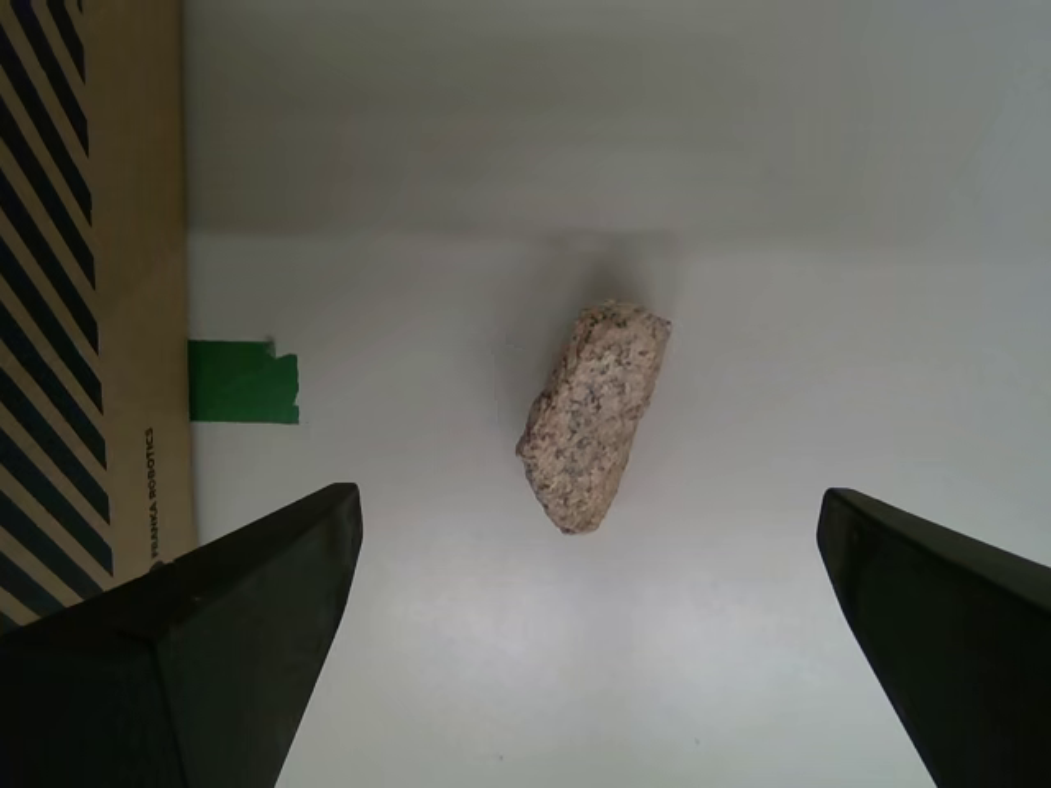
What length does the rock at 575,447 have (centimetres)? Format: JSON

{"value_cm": 6.0}

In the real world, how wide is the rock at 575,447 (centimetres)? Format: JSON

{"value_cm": 2.7}

